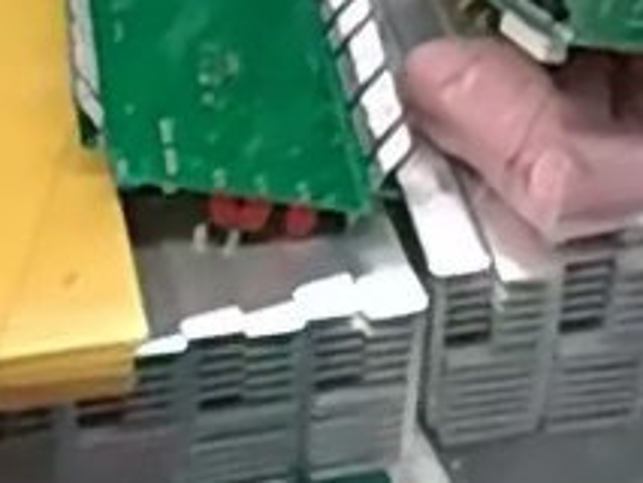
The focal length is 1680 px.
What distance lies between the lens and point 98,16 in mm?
752

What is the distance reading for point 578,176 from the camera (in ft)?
2.261

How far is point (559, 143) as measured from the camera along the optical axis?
27.29 inches

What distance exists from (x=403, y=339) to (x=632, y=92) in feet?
0.481

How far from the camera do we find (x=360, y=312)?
69.5cm

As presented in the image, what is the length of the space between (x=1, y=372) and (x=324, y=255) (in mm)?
167

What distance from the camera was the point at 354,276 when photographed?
2.341ft

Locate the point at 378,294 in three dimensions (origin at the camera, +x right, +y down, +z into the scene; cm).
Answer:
(2.4, 2.2, 70.6)

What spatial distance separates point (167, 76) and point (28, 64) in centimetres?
9.4

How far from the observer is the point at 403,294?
70.8 centimetres

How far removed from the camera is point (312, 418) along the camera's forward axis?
2.386ft

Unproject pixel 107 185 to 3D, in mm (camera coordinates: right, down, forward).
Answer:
(-89, -23, 690)

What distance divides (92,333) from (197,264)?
104 mm

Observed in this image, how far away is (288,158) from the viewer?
2.377 feet

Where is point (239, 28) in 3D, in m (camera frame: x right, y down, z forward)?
(-0.039, -0.101, 0.789)

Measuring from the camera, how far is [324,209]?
0.718m
